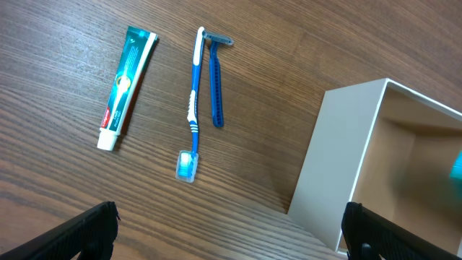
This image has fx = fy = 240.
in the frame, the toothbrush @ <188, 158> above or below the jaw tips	above
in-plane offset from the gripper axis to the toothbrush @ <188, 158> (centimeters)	5.0 to the left; 8.1 down
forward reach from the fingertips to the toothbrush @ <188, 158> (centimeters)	16.6
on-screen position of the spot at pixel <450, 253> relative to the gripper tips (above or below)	below
